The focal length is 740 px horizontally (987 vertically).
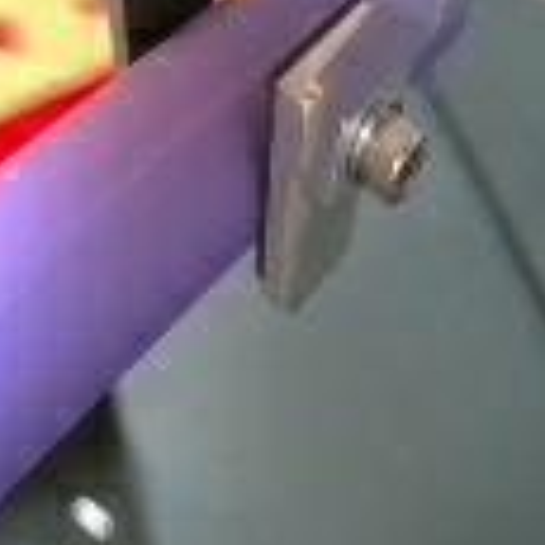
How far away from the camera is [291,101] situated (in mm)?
120

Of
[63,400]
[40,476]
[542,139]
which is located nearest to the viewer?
[63,400]

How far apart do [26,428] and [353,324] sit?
27.0 centimetres

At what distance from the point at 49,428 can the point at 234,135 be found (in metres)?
0.050

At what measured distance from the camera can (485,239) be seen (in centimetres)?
39.7

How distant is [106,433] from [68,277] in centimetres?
22.1

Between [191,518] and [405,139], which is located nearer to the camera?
[405,139]

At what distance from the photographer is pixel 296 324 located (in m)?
0.369

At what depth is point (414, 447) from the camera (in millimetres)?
340

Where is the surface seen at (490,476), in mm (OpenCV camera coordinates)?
(96, 68, 335)

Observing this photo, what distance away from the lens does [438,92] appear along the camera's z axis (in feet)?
1.436

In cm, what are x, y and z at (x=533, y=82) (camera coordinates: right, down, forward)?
(13.1, -7.2, 39.5)

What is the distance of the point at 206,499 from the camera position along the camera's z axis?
325mm

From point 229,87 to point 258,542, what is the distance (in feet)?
0.705

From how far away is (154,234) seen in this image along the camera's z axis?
0.122 meters

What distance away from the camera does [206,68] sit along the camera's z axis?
133 mm

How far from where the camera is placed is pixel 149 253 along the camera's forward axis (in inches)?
4.80

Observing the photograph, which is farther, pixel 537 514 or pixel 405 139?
pixel 537 514

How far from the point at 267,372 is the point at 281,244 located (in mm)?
222

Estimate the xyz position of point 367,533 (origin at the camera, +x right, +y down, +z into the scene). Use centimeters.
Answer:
(4.0, 8.5, 32.0)

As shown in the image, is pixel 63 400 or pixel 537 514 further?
pixel 537 514

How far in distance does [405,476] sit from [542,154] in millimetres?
144

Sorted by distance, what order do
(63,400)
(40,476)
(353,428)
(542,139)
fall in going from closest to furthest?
1. (63,400)
2. (40,476)
3. (353,428)
4. (542,139)
